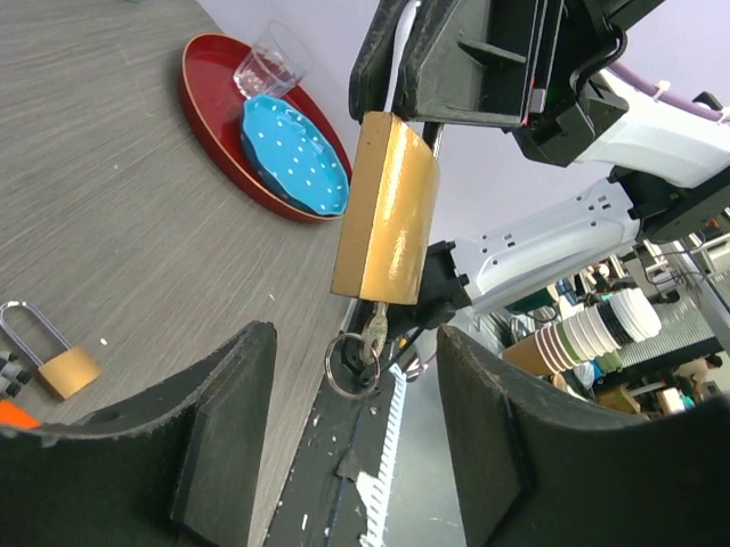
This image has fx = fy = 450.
- the padlock at <72, 369> sideways correction: Left 18.8 cm
